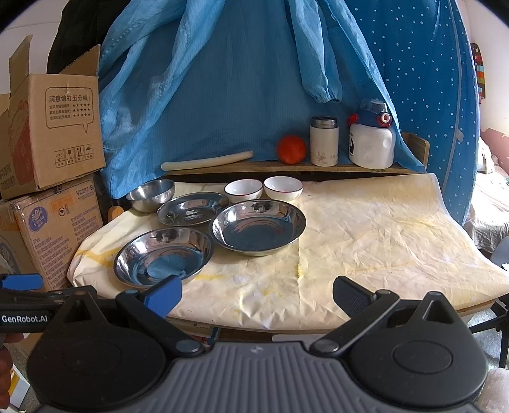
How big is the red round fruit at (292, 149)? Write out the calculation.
Actual span ≈ 6.9 cm
Edge pixels: (276, 149), (306, 149)
Span in the image = 306 - 276 = 30 px
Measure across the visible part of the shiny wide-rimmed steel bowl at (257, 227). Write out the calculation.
Actual span ≈ 16.2 cm
Edge pixels: (210, 227), (304, 227)
Span in the image = 304 - 210 = 94 px
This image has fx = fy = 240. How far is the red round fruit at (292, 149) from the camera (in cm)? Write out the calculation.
Depth = focal length × actual span / span in the image = 240 × 6.9 / 30 = 55.2 cm
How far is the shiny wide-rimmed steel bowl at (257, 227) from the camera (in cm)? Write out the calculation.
Depth = focal length × actual span / span in the image = 240 × 16.2 / 94 = 41.4 cm
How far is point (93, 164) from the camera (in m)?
0.356
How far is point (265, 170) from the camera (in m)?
0.547
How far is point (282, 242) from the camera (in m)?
0.380
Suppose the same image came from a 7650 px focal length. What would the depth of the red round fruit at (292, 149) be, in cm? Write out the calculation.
Depth = focal length × actual span / span in the image = 7650 × 6.9 / 30 = 1759.5 cm
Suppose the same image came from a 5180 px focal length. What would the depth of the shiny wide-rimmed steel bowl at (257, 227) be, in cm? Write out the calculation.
Depth = focal length × actual span / span in the image = 5180 × 16.2 / 94 = 892.7 cm
